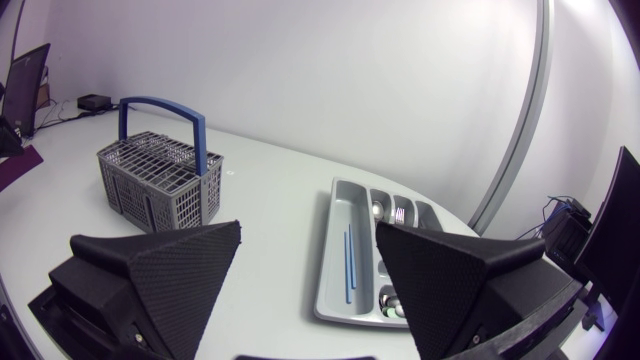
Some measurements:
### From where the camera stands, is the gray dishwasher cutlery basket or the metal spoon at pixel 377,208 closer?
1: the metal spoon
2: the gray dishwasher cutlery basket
2

